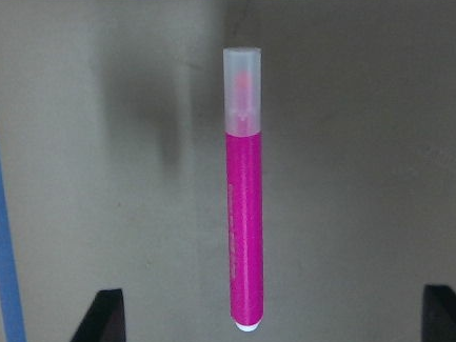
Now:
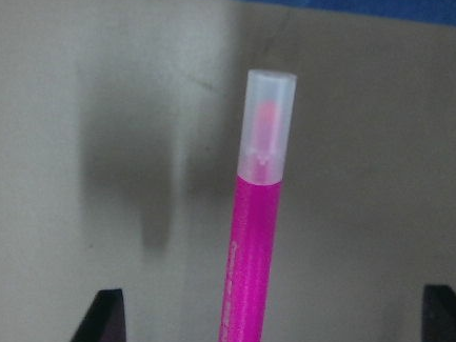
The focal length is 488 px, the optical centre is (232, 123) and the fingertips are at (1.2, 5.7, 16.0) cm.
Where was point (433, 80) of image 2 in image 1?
[367, 39]
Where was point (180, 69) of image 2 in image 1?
[170, 56]
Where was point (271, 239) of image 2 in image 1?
[259, 179]
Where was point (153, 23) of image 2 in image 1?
[144, 22]
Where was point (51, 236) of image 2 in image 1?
[86, 201]
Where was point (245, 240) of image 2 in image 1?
[239, 182]
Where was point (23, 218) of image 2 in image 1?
[63, 189]
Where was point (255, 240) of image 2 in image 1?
[247, 181]
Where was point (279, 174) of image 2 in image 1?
[257, 126]
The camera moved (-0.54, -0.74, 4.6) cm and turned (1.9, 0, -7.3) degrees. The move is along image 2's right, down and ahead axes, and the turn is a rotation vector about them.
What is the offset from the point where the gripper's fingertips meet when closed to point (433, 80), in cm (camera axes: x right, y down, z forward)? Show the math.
In image 1: (367, 39)
Lens distortion: small
Without the rotation = (367, 39) rotated by (-1.9, 0, 7.3) degrees = (375, 73)
Parallax in x = 375 - 433 = -58 px
Pixels from centre = 375 - 232 = 143 px
Depth = (focal length × move right - pixels from centre × move ahead) / parallax = (488 × (-0.54) - 143 × 4.6) / (-58) = (-263.52 - 657.8) / (-58) = -921.32 / (-58) = 15.9 cm
Right of the camera = (x - centre x) × depth / focal length = (433 - 232) × 15.9 / 488 = 6.5 cm
Down from the camera = (y - centre y) × depth / focal length = (80 - 123) × 15.9 / 488 = -1.4 cm
From the fingertips = (right, down, depth) - fingertips = (6.5, -1.4, 15.9) - (1.2, 5.7, 16.0) = (5.3, -7.1, -0.1) cm
Between the fingers? no
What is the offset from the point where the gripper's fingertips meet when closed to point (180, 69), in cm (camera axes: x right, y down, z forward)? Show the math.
In image 1: (170, 56)
Lens distortion: small
Without the rotation = (170, 56) rotated by (-1.9, 0, 7.3) degrees = (178, 65)
Parallax in y = 65 - 69 = -4 px, too small to triangulate
Depth by eye ≈ 16.5 cm
Right of the camera = (x - centre x) × depth / focal length = (180 - 232) × 16.5 / 488 = -1.8 cm
Down from the camera = (y - centre y) × depth / focal length = (69 - 123) × 16.5 / 488 = -1.8 cm
From the fingertips = (right, down, depth) - fingertips = (-1.8, -1.8, 16.5) - (1.2, 5.7, 16.0) = (-3.0, -7.5, 0.5) cm
Between the fingers? no
